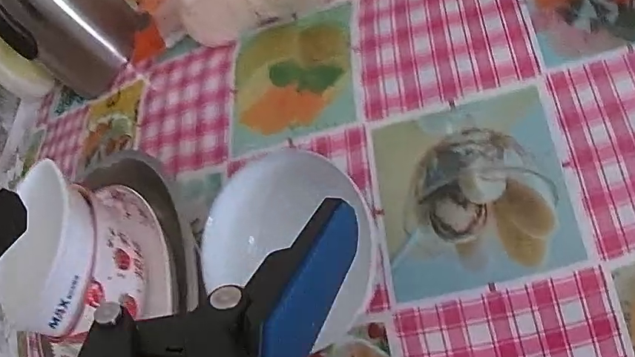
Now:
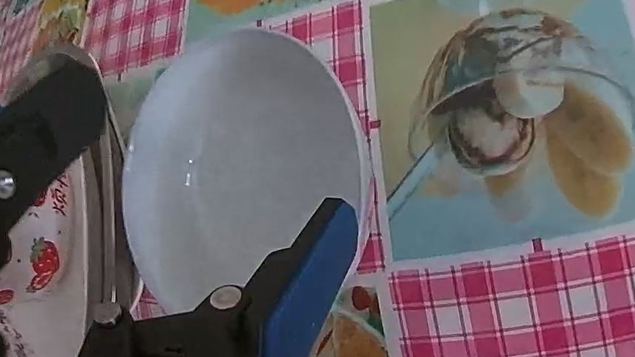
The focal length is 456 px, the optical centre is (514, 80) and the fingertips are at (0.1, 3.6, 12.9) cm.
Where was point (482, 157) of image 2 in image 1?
[452, 230]
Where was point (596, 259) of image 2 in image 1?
[533, 295]
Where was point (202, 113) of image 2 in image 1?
[258, 212]
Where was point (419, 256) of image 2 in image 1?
[413, 298]
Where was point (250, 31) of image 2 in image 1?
[286, 150]
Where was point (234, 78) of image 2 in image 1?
[280, 186]
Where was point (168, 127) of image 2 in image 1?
[234, 218]
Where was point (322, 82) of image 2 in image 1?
[342, 185]
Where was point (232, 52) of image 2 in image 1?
[277, 168]
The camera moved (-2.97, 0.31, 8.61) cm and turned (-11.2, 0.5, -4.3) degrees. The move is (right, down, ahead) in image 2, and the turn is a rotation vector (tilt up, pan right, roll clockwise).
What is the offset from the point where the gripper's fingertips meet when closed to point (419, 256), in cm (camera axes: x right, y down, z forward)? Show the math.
In image 1: (413, 298)
Lens distortion: too large to triangulate
Depth by eye ≈ 16.6 cm
Right of the camera ≈ -3.7 cm
Down from the camera ≈ 6.9 cm
From the fingertips = (right, down, depth) − fingertips = (-3.7, 6.9, 16.6) − (0.1, 3.6, 12.9) = (-3.8, 3.3, 3.7) cm
If I closed now, would that point be between the fingertips? no
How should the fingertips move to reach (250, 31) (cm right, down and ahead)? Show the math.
In image 1: (286, 150)
Lens distortion: too large to triangulate
Depth by eye ≈ 14.3 cm
Right of the camera ≈ -9.5 cm
Down from the camera ≈ -1.8 cm
From the fingertips = (right, down, depth) − fingertips = (-9.5, -1.8, 14.3) − (0.1, 3.6, 12.9) = (-9.6, -5.4, 1.4) cm
If I closed now, would that point be between the fingertips? no
